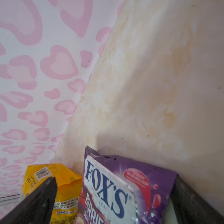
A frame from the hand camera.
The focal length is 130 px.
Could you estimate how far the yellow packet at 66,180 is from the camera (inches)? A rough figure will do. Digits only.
9
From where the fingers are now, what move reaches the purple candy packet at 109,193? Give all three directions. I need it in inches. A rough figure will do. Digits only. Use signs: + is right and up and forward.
(+0, -1, +0)
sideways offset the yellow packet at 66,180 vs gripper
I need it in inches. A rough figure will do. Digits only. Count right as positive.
-3
